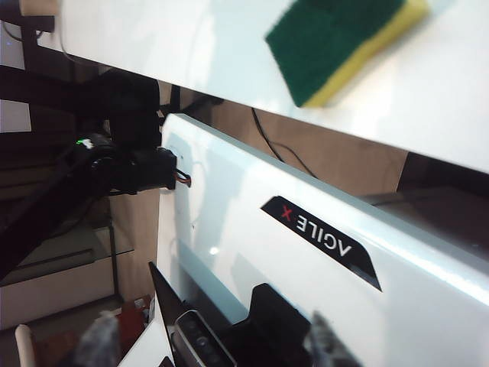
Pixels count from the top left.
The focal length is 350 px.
In the photo, the sponge seen at (323, 40) is found to the right of the gripper.
Moving straight along its axis, the tool tip reaches the level of the sponge seen at (323, 40) after 19.7 centimetres.
Seen from the wrist camera, the sponge seen at (323, 40) sits off the gripper axis vertically, at 3.9 centimetres up.
